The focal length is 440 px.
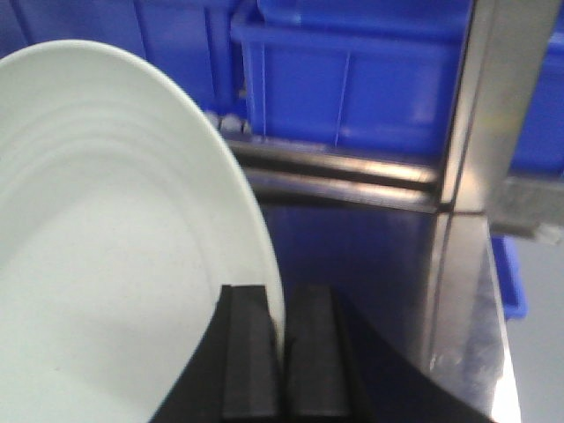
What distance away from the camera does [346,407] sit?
0.077 metres

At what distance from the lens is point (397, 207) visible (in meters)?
0.560

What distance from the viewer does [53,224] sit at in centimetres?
16.3

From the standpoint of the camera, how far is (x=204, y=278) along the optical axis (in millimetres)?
141

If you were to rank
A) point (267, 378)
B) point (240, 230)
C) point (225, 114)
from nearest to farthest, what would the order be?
point (267, 378)
point (240, 230)
point (225, 114)

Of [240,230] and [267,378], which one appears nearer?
[267,378]

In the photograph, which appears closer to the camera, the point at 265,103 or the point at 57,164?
the point at 57,164

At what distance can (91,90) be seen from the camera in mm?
147

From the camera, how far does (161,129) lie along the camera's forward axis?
0.137m

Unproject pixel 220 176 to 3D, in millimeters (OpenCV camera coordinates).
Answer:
(-17, -6, 123)

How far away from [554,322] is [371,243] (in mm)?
926

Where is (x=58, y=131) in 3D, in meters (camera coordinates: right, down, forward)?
(-0.080, -0.023, 0.158)

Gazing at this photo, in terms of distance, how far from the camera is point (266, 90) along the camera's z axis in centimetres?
54.9

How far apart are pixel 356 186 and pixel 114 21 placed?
407 millimetres

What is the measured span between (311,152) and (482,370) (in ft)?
1.039

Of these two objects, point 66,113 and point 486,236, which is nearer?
point 66,113

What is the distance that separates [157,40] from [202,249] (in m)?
0.561

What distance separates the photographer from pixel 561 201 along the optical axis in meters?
0.551

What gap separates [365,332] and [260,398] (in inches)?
1.05

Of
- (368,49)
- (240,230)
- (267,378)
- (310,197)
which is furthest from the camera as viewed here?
(310,197)

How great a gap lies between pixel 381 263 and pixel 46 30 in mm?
575

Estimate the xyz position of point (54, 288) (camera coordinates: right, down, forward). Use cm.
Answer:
(-8.5, 3.5, 16.4)

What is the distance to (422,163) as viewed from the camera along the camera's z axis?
0.569 m
